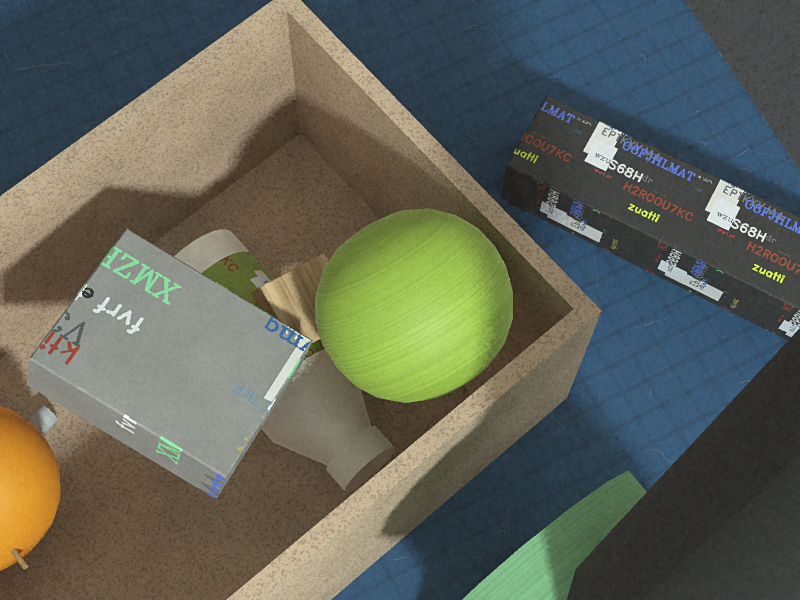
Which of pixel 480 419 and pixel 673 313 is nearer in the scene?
pixel 480 419

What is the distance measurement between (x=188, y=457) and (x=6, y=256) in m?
0.132

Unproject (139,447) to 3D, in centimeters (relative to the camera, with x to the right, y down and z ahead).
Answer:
(-10.6, 6.0, 60.3)

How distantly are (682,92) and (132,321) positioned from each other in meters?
0.331

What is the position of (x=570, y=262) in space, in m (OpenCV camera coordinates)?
(0.085, -0.019, 0.740)

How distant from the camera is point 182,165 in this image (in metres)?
0.695

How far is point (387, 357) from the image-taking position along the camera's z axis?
576mm

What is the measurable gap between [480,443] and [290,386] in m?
0.089

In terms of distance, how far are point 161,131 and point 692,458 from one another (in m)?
0.315

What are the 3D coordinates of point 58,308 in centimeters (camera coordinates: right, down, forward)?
(-16.5, 0.4, 71.8)

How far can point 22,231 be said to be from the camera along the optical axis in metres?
0.636

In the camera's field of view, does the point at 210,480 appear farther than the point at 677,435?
No

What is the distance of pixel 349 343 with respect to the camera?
58.1 cm

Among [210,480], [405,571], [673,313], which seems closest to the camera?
[210,480]

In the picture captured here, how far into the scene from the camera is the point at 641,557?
46.1 centimetres

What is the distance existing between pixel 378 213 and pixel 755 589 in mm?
369

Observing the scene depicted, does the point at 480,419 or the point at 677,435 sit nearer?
the point at 480,419

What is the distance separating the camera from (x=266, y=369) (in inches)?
23.86

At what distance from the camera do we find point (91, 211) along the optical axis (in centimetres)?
66.6

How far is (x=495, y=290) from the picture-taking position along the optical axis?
0.585 meters

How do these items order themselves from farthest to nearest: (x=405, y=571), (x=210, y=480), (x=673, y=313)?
(x=673, y=313) > (x=405, y=571) > (x=210, y=480)

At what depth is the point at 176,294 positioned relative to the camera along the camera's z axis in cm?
61.0

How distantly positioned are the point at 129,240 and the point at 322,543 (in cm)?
15.1
